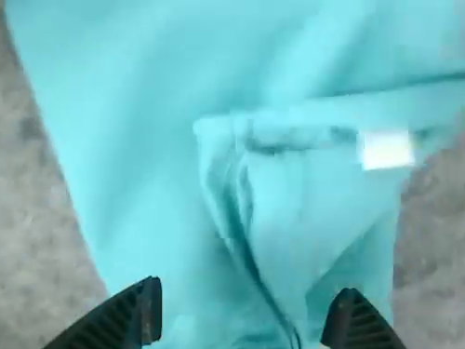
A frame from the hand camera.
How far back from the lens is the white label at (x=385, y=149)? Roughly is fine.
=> 6 in
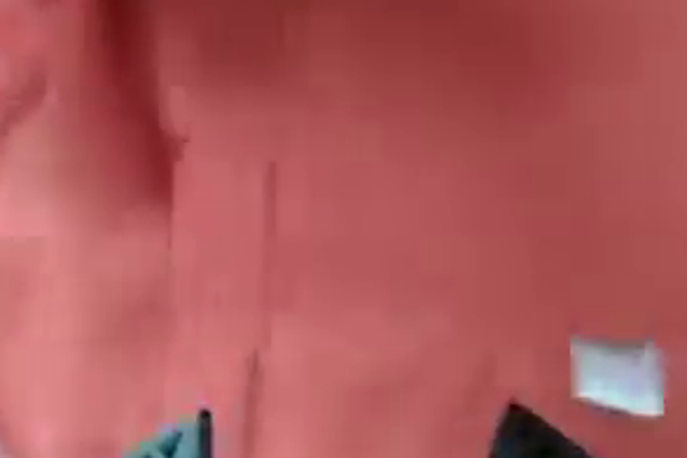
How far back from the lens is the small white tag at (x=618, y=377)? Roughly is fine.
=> 7 in
